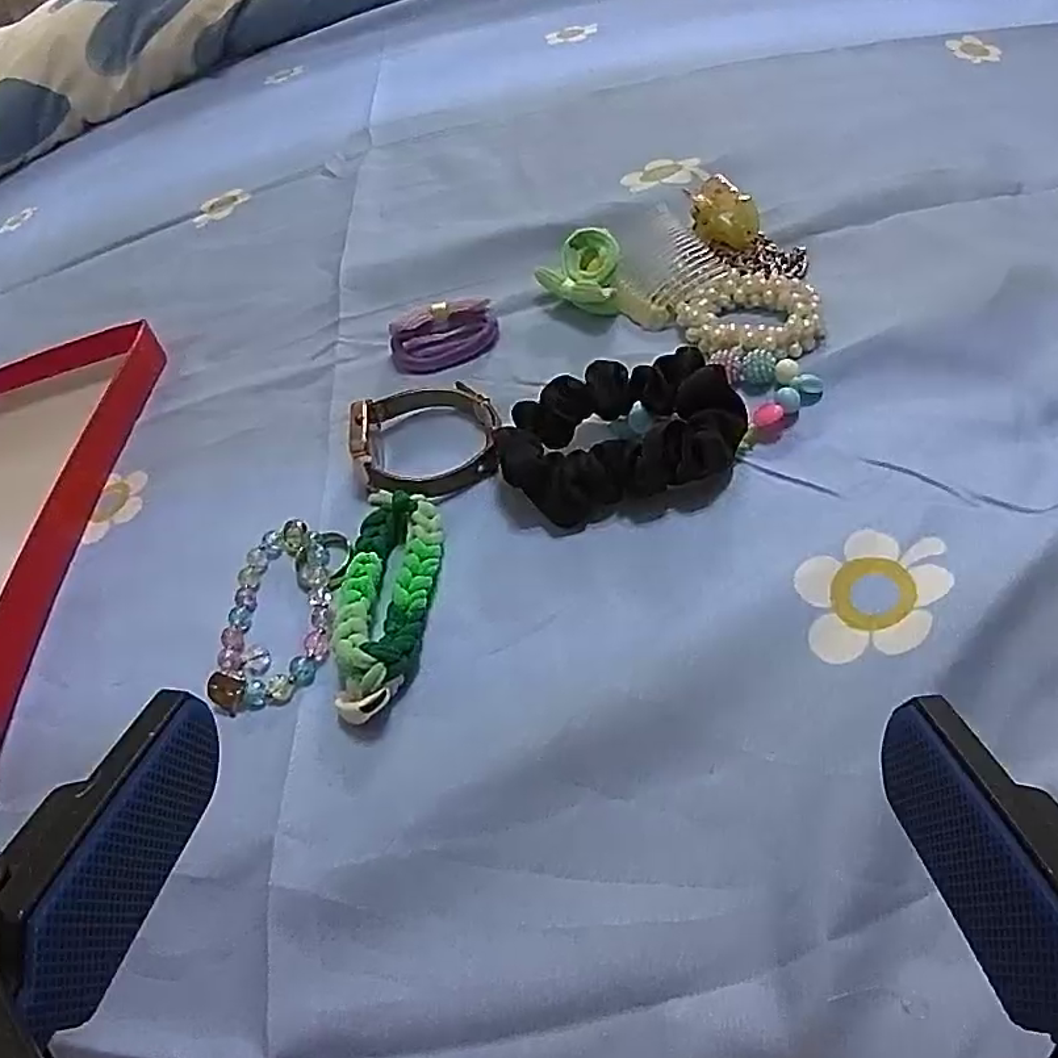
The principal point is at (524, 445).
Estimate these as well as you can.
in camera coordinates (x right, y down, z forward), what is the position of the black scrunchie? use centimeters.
[5.3, -1.9, 27.4]
